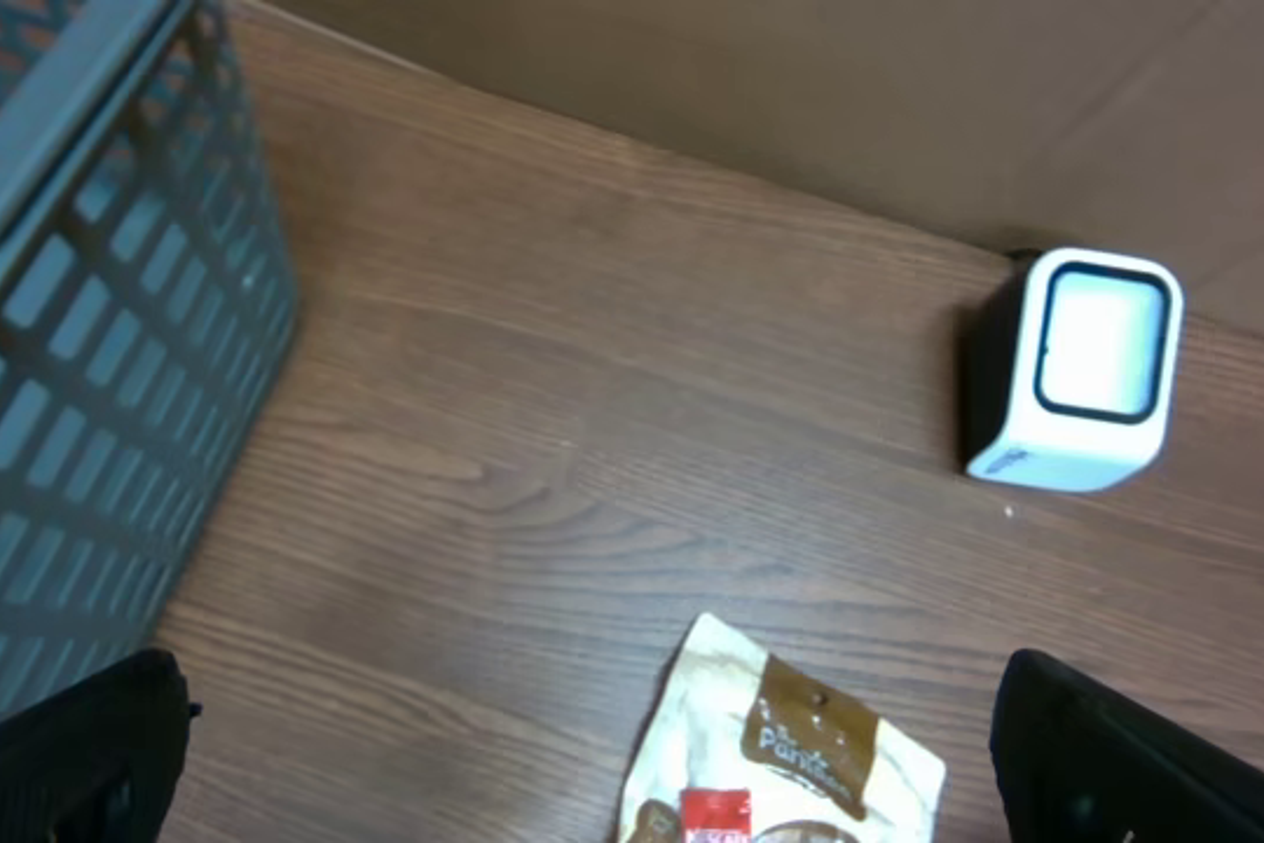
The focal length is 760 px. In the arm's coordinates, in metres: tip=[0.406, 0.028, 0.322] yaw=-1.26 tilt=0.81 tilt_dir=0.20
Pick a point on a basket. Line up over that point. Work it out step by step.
Basket: at (66, 293)
Where the gripper would land: (509, 696)
Offset right in the picture ≈ -0.136 m
Offset up in the picture ≈ 0.107 m
Picture right, in the arm's axes = (cos(yaw), sin(yaw)) = (cos(-1.26), sin(-1.26)) = (0.306, -0.952)
Picture up, in the arm's axes = (-sin(yaw), cos(yaw)) = (0.952, 0.306)
Move = offset right · picture right + offset up · picture up = -0.136 · (0.306, -0.952) + 0.107 · (0.952, 0.306) = (0.060, 0.162) m
New position = tip + move = (0.406, 0.028) + (0.060, 0.162) = (0.466, 0.190) m
Distance to move = √(0.060² + 0.162²) = 0.173 m
Lined up before the move (within 0.02 m)? 0.173 ≥ 0.02, so no
